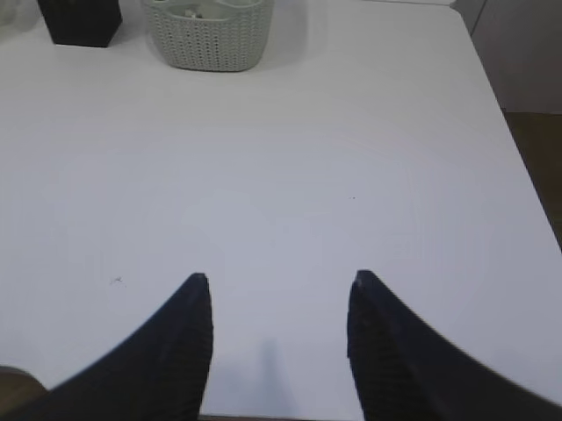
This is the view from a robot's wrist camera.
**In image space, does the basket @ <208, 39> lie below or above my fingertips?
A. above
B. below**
A

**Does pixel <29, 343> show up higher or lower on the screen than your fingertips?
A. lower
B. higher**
A

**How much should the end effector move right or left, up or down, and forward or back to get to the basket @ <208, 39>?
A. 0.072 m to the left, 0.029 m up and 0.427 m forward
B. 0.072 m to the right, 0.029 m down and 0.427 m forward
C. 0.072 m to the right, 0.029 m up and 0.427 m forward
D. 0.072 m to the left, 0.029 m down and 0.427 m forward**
A

